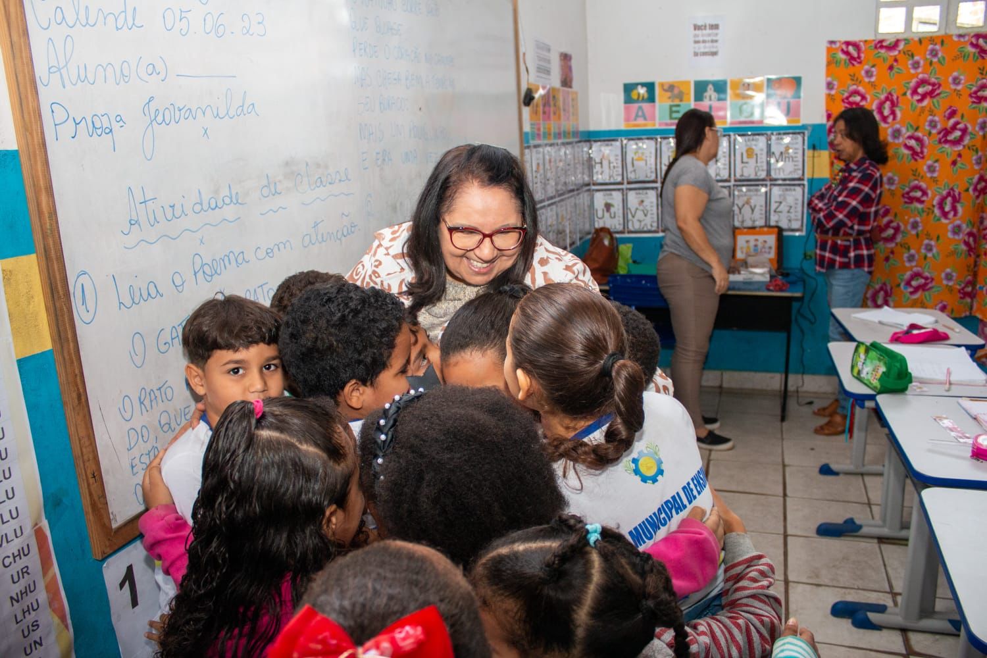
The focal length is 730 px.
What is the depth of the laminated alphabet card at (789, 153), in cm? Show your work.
Endpoints: (787, 132), (787, 180)
Real size: about 29.6 cm
Apparent size = 180 - 132 = 48 px
Distance from the camera = focal length * real size / apparent size = 730 * 29.6 / 48 = 450.2 cm
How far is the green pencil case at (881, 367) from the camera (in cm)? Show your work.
Endpoints: (851, 373), (911, 373)
Real size: about 20.4 cm
Apparent size = 911 - 851 = 60 px
Distance from the camera = focal length * real size / apparent size = 730 * 20.4 / 60 = 248.2 cm
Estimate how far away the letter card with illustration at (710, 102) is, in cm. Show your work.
Endpoints: (719, 79), (719, 126)
Real size: about 29.1 cm
Apparent size = 126 - 79 = 47 px
Distance from the camera = focal length * real size / apparent size = 730 * 29.1 / 47 = 452.0 cm
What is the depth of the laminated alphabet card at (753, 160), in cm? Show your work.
Endpoints: (750, 134), (750, 180)
Real size: about 29.1 cm
Apparent size = 180 - 134 = 46 px
Distance from the camera = focal length * real size / apparent size = 730 * 29.1 / 46 = 461.8 cm
